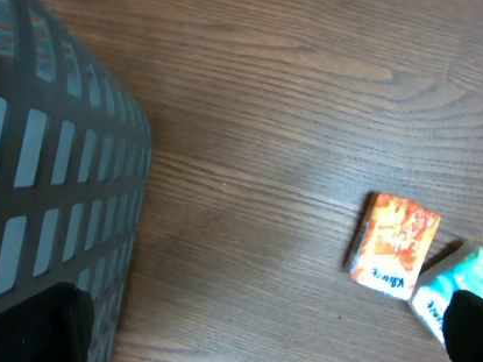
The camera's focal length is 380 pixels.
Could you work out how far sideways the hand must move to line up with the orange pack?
The horizontal offset in the image from the tool tip to the orange pack is 10.8 cm to the right.

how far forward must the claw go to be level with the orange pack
The approach depth from the fingertips to the orange pack is about 18.4 cm.

